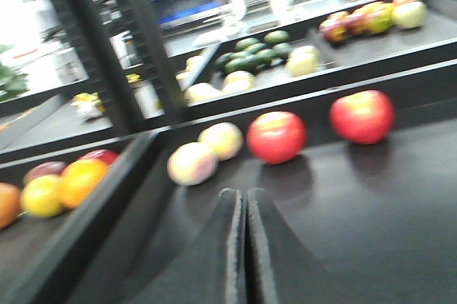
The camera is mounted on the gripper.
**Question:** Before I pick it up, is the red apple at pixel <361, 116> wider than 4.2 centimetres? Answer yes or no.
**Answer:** yes

